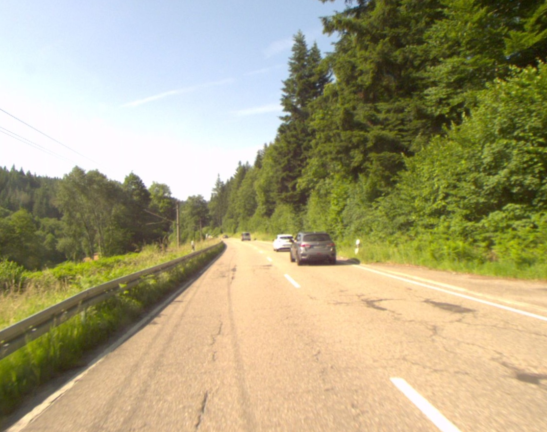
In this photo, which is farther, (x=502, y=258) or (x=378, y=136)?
(x=378, y=136)

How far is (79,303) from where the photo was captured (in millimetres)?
8118

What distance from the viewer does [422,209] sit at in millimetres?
21130

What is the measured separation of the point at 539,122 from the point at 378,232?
14.7m

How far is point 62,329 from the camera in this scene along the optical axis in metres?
5.71

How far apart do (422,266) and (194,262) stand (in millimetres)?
10710

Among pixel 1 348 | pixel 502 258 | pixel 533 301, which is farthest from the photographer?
pixel 502 258

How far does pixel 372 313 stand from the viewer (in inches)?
358

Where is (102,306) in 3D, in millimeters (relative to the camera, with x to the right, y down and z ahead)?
(-3167, 1669, 7918)

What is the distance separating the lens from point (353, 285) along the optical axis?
45.0 ft

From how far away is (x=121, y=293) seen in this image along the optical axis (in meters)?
8.47

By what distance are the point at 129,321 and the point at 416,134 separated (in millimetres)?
22657

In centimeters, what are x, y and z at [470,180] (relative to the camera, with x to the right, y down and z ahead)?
(730, -128, 1739)

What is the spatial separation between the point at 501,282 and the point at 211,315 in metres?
9.38

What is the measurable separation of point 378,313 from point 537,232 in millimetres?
9298

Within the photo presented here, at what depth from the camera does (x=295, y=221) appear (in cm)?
6351

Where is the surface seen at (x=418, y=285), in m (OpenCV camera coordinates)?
(4.26, 2.10, 13.54)

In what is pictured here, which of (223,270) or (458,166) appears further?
(223,270)

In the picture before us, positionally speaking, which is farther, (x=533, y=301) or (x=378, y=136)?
(x=378, y=136)

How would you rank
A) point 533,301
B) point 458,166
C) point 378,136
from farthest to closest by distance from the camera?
1. point 378,136
2. point 458,166
3. point 533,301

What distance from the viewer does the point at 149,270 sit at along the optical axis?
1307cm

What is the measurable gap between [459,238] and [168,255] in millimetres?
12247

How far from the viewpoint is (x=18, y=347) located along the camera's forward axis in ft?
16.5
